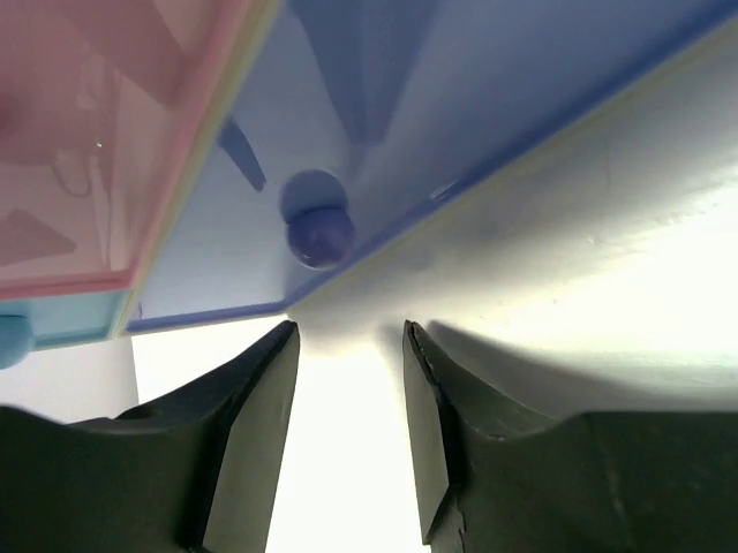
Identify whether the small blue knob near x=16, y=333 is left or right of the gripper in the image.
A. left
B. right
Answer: A
